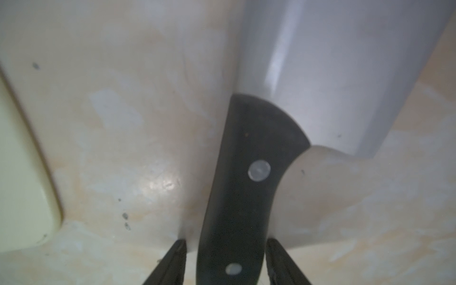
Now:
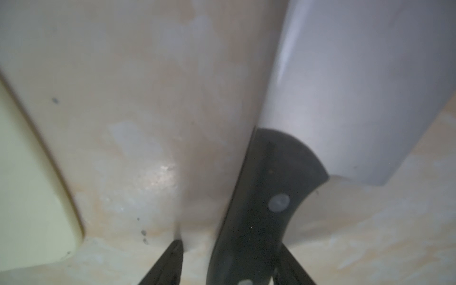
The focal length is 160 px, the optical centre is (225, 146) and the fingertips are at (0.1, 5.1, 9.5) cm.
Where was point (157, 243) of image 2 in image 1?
[140, 228]
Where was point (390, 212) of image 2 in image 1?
[381, 195]
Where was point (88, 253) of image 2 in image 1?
[67, 239]
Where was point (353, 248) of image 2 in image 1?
[344, 238]
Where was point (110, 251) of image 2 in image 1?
[91, 237]
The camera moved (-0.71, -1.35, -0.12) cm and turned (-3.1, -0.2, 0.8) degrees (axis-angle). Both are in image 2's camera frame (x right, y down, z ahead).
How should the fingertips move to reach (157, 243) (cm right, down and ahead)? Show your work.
Same point in image 1: (140, 228)
Lens distortion: small, but non-square pixels can throw off triangulation
Depth ≈ 9.1 cm
Right of the camera ≈ -3.9 cm
Down from the camera ≈ 5.1 cm
Offset = (right, down, depth) - fingertips = (-3.9, 5.1, 9.1) - (0.1, 5.1, 9.5) = (-4.0, 0.0, -0.4) cm
If I closed now, would that point be between the fingertips? maybe
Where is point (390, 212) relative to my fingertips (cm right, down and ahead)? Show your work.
Same point in image 1: (381, 195)
Lens distortion: small
Without the rotation = (381, 195) rotated by (3.1, 0.2, -0.8) degrees = (380, 184)
Parallax in y = 184 - 212 = -28 px
Pixels from centre = 184 - 146 = 38 px
Depth = (focal length × move down - pixels from centre × move ahead) / parallax = (160 × (-1.35) - 38 × (-0.12)) / (-28) = (-216 - (-4.56)) / (-28) = -211.44 / (-28) = 7.6 cm
Right of the camera ≈ 7.9 cm
Down from the camera ≈ 2.9 cm
Offset = (right, down, depth) - fingertips = (7.9, 2.9, 7.6) - (0.1, 5.1, 9.5) = (7.8, -2.2, -1.9) cm
If I closed now, would that point be between the fingertips? no
